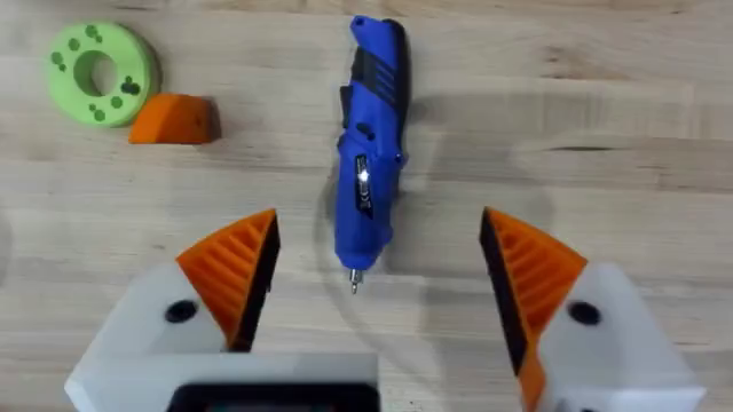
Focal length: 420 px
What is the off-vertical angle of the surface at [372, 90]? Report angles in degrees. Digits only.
81
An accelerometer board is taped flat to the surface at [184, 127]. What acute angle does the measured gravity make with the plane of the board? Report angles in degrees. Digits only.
1
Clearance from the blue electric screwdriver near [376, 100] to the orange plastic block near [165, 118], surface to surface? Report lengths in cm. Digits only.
11.3
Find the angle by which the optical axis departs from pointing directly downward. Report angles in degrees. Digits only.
9
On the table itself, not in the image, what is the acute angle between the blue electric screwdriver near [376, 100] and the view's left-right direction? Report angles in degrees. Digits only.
88
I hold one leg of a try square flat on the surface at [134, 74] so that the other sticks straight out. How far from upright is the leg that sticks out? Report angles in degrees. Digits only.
1
